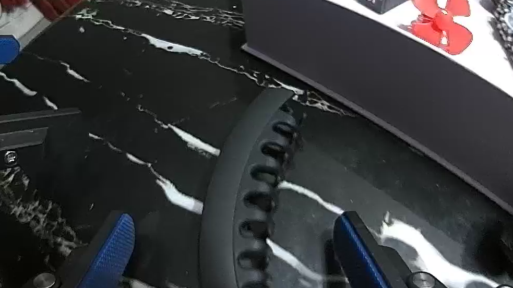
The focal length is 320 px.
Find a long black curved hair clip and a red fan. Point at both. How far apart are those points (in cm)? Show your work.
Long black curved hair clip: pixel (236, 226), depth ≈ 12.1 cm
Red fan: pixel (436, 26), depth ≈ 17.2 cm
Gap across the image ≈ 16.7 cm
Depth gap = 17.2 - 12.1 = 5.1 cm
Straight-line distance = √(gap across the image² + depth gap²) = √(16.7² + 5.1²) = 17.5 cm
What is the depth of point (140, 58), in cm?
21.7
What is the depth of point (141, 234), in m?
0.139
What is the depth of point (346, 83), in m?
0.160
